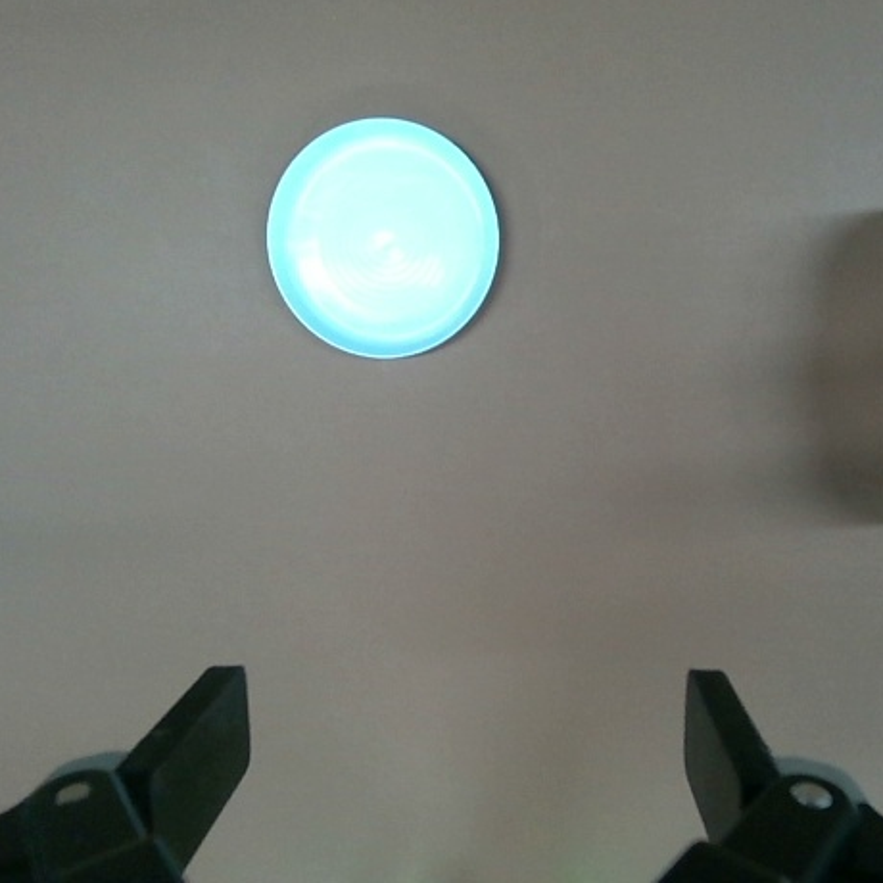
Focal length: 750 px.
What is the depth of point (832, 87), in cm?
57.2
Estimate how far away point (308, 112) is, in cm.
59.2
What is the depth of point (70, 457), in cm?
64.6
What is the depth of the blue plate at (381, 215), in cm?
58.3
